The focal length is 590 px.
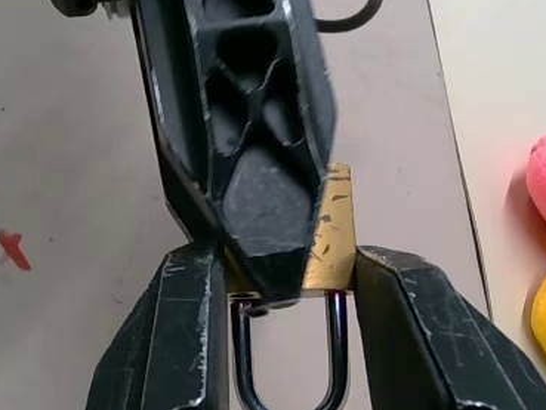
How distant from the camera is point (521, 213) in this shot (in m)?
0.33

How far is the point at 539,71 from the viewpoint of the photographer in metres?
0.41

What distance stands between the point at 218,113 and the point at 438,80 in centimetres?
29.1

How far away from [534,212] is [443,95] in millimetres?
86

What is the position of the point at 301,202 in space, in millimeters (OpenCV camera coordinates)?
(5, 0, 92)

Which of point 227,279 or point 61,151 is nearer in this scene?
point 227,279

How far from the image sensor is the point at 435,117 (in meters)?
0.34

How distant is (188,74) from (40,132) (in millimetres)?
144

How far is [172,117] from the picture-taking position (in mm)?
91

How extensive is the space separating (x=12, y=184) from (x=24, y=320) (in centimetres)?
5.0

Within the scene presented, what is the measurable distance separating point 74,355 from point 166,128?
0.12 meters

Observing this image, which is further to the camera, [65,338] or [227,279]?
[65,338]

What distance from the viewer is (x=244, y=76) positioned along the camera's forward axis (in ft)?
0.31

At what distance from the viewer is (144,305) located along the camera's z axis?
8.2cm

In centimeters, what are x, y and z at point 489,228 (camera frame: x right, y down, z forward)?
(11.5, 1.3, 31.1)

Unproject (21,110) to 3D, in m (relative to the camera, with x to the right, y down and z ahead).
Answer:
(-0.094, -0.036, 0.215)

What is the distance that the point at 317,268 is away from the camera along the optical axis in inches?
4.07

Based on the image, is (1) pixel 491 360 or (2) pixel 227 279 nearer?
(1) pixel 491 360

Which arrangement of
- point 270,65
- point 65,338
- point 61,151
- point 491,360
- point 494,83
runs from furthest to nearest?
point 494,83 > point 61,151 > point 65,338 > point 270,65 > point 491,360

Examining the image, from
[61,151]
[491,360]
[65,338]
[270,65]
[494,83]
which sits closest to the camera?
[491,360]

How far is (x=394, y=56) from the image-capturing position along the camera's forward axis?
1.126 feet

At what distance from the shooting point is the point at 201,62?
0.09 m

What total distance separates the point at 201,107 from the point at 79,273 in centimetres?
12.8
